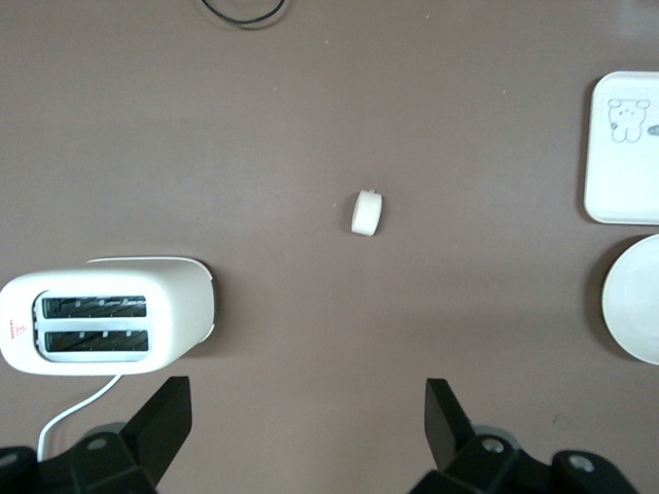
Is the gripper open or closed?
It is open.
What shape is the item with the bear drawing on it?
Rectangular with rounded corners.
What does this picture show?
A top-down view of a grayish-brown surface with a white two-slot toaster, a small white object in the middle, a white tray with a bear drawing and a round white item at the right edge, and black gripper fingers at the bottom.
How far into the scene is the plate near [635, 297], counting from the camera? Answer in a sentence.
The distance between the camera and the plate near [635, 297] comes out to 60.3 centimetres.
